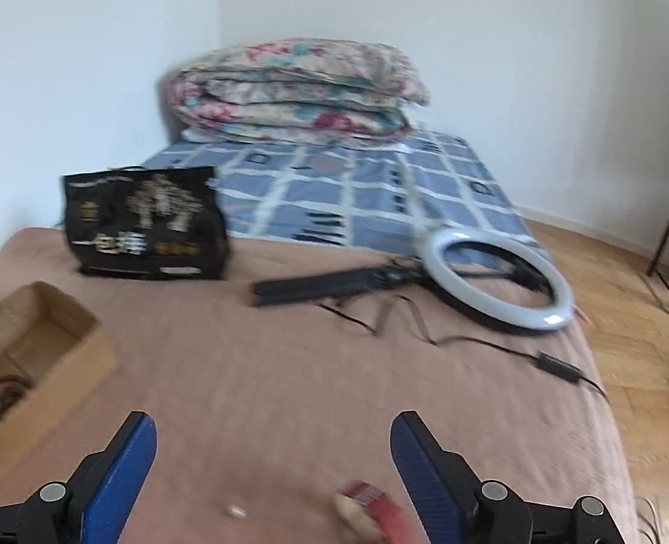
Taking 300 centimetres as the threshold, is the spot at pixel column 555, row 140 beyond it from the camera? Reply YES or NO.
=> NO
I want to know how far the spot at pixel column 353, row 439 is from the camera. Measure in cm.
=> Close to 30.2 centimetres.
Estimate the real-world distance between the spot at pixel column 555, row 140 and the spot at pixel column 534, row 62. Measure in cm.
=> approx 35.0 centimetres
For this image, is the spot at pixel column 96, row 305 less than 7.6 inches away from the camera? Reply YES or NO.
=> NO
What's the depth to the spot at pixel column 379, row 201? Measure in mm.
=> 756 millimetres, roughly.
